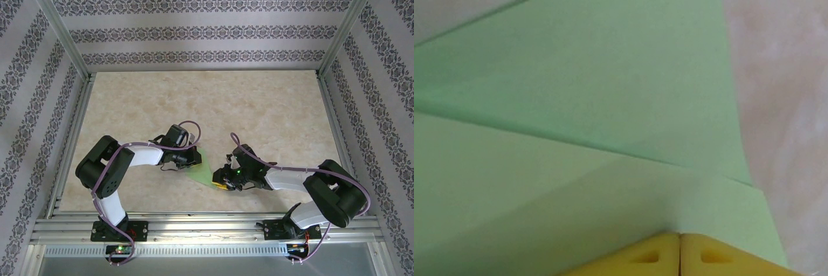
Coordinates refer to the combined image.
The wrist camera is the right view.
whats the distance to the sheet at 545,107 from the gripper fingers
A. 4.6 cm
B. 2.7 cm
A
